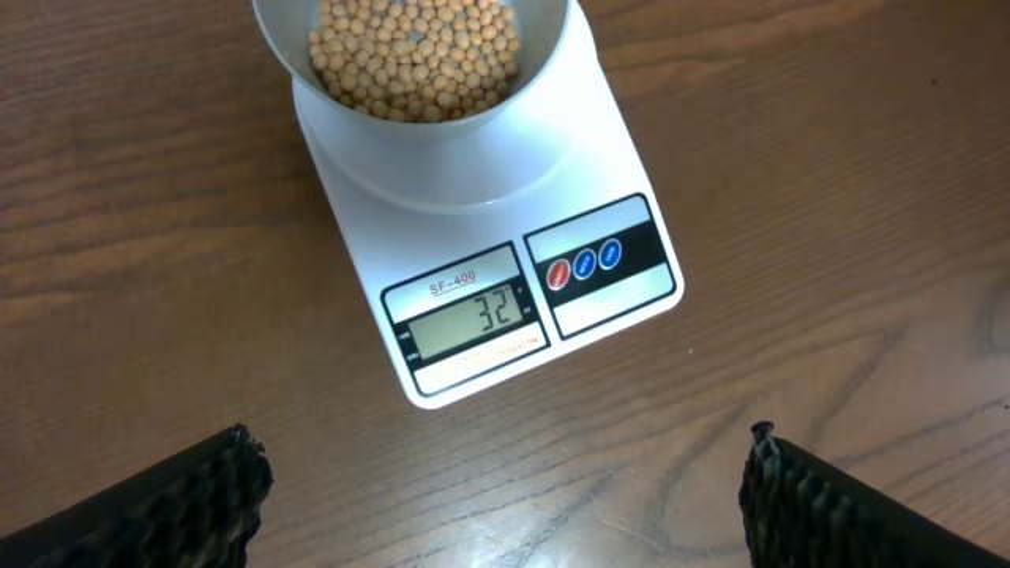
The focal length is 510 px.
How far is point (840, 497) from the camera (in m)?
0.07
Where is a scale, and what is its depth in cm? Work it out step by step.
Position in the image: (496, 210)
Endpoints: (334, 209), (614, 101)
Span in the image = sqrt((614 - 334)**2 + (209 - 101)**2) = 300 px
Physical span ~ 15.0 cm
Depth = focal length * physical span / span in the image = 510 * 15.0 / 300 = 25.5 cm
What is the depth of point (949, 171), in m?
0.32
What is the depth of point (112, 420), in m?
0.24
